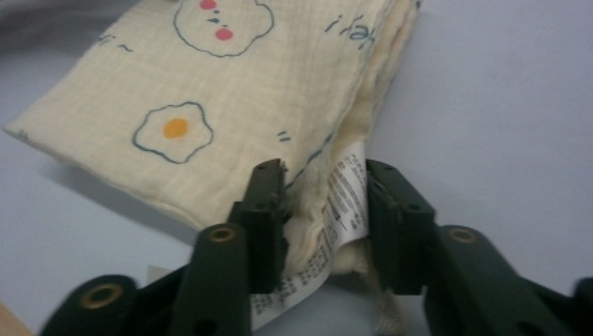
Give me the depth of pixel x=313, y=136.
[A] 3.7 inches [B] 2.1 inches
A
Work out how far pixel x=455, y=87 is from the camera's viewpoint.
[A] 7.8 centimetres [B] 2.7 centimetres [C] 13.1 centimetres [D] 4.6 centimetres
C
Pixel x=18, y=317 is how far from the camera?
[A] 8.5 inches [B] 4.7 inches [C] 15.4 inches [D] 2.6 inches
B
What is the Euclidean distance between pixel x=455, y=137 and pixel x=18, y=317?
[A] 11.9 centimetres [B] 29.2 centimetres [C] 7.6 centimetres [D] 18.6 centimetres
D
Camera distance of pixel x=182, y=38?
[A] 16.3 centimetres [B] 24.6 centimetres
A
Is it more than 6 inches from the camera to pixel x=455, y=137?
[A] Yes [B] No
B
